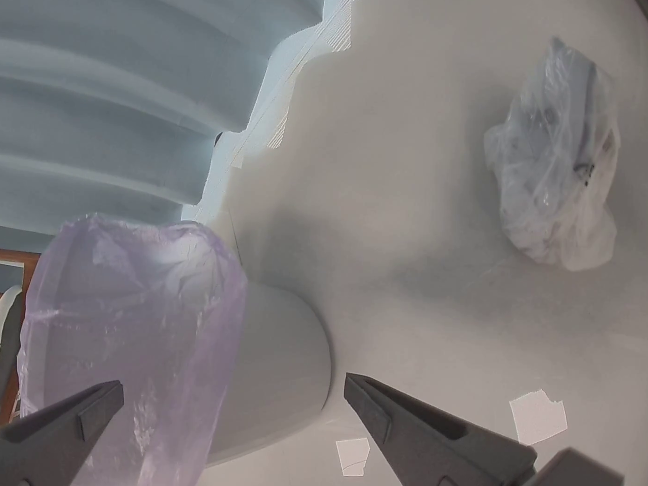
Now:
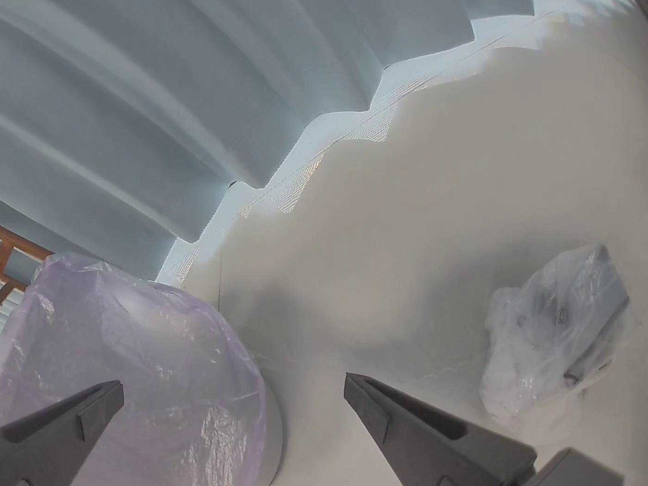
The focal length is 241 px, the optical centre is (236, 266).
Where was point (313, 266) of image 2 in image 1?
[313, 180]
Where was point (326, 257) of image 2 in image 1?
[322, 167]
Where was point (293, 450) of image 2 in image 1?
[340, 358]
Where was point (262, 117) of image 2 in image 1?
[222, 62]
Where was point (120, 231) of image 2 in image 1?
[128, 217]
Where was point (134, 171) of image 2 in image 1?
[121, 154]
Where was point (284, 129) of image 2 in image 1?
[248, 66]
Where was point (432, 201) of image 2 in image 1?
[407, 81]
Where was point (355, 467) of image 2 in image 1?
[405, 356]
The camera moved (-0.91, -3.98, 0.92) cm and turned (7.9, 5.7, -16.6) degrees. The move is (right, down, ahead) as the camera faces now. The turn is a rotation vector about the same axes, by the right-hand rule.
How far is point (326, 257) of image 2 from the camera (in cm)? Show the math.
In image 1: (322, 167)
Lens distortion: too large to triangulate
Depth: about 29.2 cm
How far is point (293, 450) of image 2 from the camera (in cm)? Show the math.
In image 1: (340, 358)
Lens distortion: too large to triangulate
Depth: about 20.1 cm
